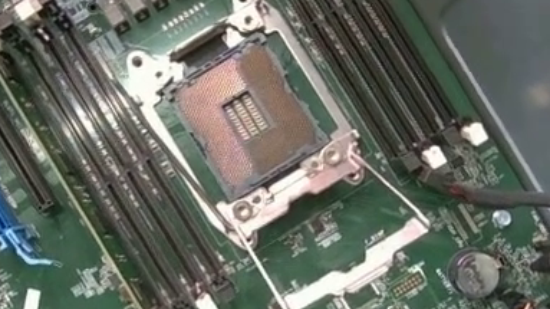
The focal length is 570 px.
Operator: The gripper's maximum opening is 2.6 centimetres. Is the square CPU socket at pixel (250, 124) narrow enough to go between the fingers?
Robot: no
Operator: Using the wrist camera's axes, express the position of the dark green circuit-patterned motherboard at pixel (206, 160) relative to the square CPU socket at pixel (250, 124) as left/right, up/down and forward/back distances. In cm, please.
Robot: left 2.0, down 1.6 and back 0.1
